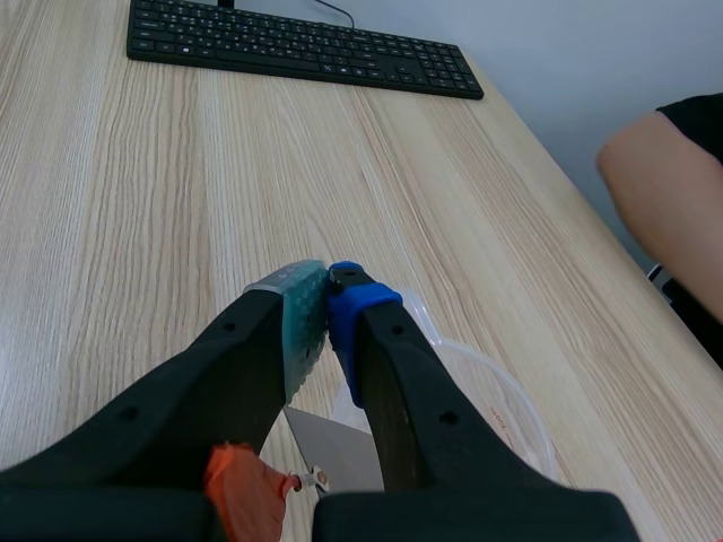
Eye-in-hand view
more remote of pixel (x=392, y=200) and pixel (x=49, y=254) = pixel (x=392, y=200)
pixel (x=201, y=411) observed depth = 7 centimetres
camera-to-pixel (x=24, y=276) distance = 26 centimetres
range to pixel (x=399, y=103) = 51 centimetres
pixel (x=445, y=40) z distance from camera = 67 centimetres
pixel (x=526, y=208) distance from viewpoint = 45 centimetres
